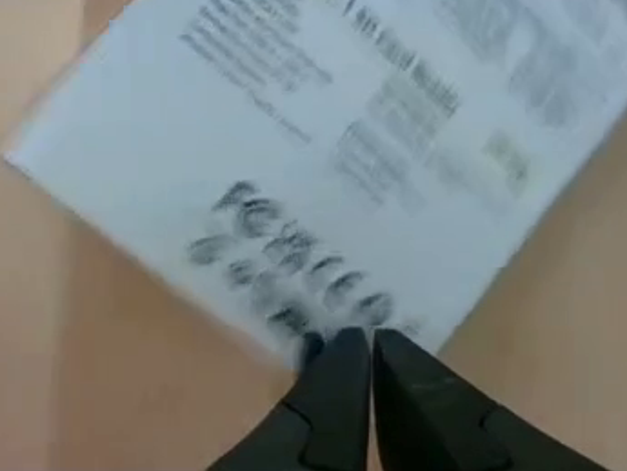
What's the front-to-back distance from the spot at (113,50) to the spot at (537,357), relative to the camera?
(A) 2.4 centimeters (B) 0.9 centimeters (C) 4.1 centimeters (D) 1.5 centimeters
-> (C) 4.1 centimeters
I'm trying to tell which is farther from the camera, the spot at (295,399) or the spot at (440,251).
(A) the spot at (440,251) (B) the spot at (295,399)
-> (A) the spot at (440,251)
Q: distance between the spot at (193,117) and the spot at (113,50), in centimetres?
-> 1.6 centimeters
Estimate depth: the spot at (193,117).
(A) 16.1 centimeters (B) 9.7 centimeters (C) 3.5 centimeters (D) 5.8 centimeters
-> (B) 9.7 centimeters
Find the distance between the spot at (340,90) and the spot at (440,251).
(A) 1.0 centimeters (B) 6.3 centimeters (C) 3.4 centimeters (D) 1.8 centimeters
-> (C) 3.4 centimeters
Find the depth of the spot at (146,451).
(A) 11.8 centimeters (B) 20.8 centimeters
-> (A) 11.8 centimeters
